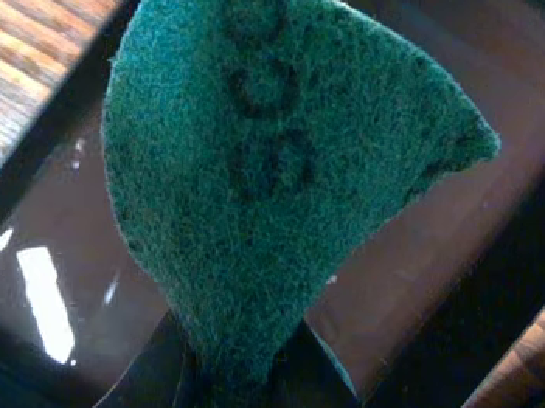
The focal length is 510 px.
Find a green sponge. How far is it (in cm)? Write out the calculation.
Position in the image: (288, 121)
Opposite edges: (128, 29), (349, 252)
Size in the image = sqrt((349 - 128)^2 + (252 - 29)^2) = 314 px
Actual size ≈ 4.3 cm
Distance = focal length * actual size / size in the image = 510 * 4.3 / 314 = 7.0 cm
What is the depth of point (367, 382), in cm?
22.6
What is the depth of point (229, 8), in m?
0.07
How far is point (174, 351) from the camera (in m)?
0.07
